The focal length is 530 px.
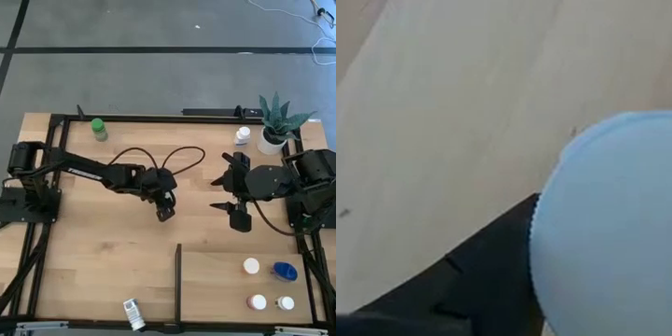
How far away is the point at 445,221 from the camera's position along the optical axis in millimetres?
168

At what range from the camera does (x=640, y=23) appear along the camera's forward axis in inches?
6.85

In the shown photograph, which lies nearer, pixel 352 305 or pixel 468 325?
pixel 468 325

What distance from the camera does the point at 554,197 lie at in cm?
9.5

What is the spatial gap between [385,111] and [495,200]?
44 mm

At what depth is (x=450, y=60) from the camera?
6.92 inches

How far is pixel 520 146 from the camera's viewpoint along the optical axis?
17.0 centimetres

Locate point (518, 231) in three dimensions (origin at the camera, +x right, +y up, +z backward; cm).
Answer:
(0.3, -1.0, -9.0)

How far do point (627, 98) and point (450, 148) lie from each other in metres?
0.059

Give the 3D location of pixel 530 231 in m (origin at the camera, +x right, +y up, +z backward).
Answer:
(0.005, -0.011, -0.090)

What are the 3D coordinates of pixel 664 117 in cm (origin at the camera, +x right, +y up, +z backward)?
(2.9, 0.9, -9.2)

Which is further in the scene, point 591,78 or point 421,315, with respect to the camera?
point 591,78

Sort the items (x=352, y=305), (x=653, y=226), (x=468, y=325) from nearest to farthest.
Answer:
(x=468, y=325), (x=653, y=226), (x=352, y=305)

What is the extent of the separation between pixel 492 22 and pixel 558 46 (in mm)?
23

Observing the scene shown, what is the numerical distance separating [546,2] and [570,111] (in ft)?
0.129

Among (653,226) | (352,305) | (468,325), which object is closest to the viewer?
(468,325)

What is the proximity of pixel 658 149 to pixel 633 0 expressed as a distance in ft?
0.335

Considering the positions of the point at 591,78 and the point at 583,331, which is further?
the point at 591,78

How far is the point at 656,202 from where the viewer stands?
0.297 ft

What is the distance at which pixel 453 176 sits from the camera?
170 millimetres

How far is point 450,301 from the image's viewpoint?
0.223 ft

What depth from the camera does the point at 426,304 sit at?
0.222 ft

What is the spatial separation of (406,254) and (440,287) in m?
0.098
